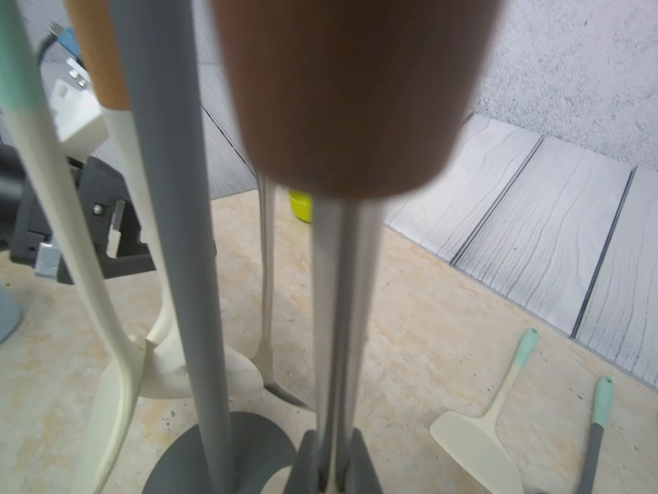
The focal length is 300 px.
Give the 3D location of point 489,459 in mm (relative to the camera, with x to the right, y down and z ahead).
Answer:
(168, 206, 292)

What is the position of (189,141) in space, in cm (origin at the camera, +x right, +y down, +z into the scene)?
(-4.2, -2.9, 9.1)

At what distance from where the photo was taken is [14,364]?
12.54 inches

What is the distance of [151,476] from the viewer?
0.834ft

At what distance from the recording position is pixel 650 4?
1.222 feet

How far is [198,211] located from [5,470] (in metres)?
0.335

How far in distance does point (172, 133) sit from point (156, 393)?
0.160m

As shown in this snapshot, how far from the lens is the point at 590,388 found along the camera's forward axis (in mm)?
390

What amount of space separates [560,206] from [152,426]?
0.618 metres

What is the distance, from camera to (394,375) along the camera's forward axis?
368 millimetres

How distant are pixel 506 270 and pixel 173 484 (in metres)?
0.560

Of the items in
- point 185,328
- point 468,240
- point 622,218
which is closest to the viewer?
point 185,328

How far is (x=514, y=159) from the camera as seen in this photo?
50.5 cm

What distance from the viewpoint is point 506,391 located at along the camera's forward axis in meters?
0.368

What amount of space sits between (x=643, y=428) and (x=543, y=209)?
0.303 metres

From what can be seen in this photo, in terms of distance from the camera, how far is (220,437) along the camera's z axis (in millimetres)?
185

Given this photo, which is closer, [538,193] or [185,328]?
[185,328]

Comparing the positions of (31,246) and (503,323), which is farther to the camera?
(503,323)

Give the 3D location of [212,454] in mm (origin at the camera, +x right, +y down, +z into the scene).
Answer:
(-80, 133, 196)

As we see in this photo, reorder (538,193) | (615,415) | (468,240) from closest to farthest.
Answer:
(615,415) < (538,193) < (468,240)

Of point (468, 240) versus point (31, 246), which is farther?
point (468, 240)

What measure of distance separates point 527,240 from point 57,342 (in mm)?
688

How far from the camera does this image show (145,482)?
253 millimetres
